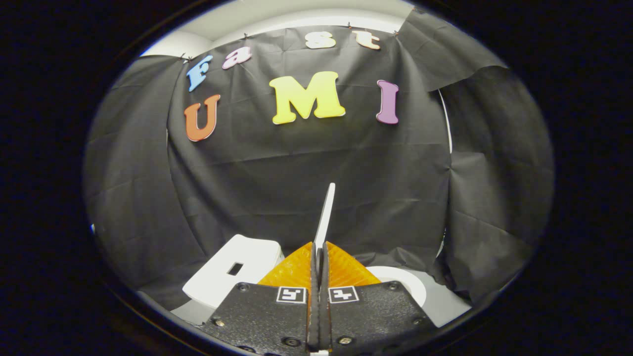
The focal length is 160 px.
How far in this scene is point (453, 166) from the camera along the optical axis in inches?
28.10

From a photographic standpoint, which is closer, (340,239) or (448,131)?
(448,131)

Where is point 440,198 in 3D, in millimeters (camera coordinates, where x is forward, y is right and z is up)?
(824, 789, -136)

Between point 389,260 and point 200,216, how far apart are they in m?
1.49

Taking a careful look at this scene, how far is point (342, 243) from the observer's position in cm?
102.1

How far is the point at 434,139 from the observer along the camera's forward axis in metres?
0.76

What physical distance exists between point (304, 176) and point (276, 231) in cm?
48.4

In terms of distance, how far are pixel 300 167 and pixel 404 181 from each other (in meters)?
0.63

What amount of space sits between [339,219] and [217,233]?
97.1 cm

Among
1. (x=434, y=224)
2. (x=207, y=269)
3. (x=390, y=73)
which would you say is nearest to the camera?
(x=207, y=269)

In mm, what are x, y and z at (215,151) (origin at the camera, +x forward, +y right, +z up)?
(863, -690, 218)

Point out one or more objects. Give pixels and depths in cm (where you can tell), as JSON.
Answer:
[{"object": "white tank", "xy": [233, 272], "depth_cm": 31.3}, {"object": "toilet lid", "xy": [254, 254], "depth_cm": 39.6}, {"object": "white toilet seat", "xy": [403, 281]}]

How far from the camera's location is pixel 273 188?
92.5 cm

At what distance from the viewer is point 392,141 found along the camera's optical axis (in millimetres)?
825

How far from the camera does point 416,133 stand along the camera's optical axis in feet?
2.56

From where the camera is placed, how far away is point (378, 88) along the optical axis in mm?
734

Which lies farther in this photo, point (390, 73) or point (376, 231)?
point (376, 231)

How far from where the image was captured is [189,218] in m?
0.89
